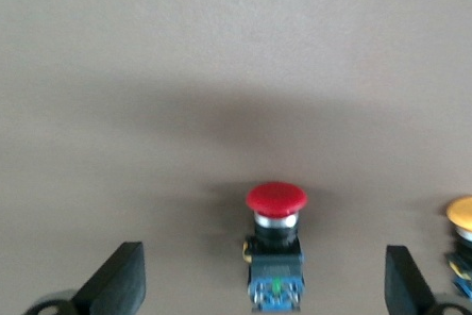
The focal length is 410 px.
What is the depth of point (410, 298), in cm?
11.5
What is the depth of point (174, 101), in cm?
27.2
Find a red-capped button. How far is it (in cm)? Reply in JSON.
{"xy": [275, 200], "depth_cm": 26.5}
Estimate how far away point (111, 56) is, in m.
0.27
